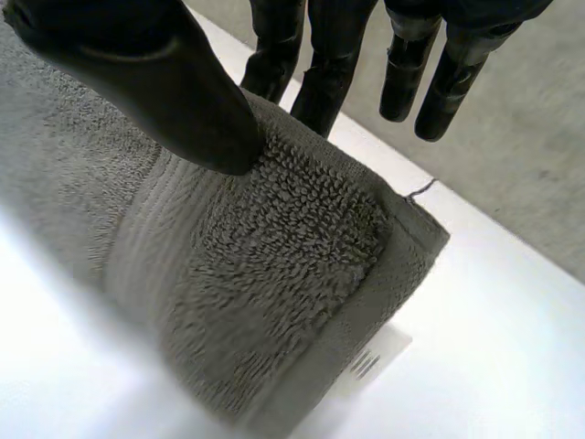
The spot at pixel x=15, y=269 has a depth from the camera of 330 mm.
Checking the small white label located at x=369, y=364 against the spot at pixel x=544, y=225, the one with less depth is the small white label located at x=369, y=364.
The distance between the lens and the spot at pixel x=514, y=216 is 610 mm.
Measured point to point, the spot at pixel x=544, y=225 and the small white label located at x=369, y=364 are 422 mm apart.
